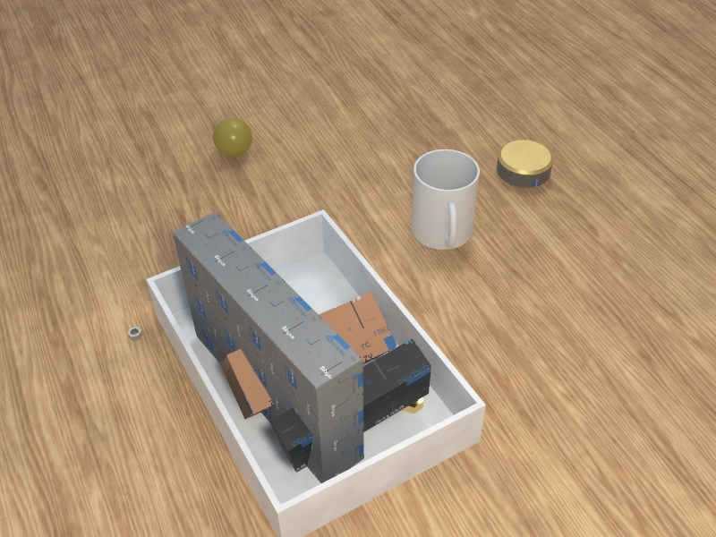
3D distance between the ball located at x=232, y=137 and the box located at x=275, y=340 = 0.558 m
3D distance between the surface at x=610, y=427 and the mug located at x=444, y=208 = 0.364 m
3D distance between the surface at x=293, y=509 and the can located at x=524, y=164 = 0.677 m
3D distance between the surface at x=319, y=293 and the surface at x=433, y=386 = 0.220 m
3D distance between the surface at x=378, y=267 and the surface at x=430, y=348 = 0.226 m
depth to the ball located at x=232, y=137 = 1.337 m
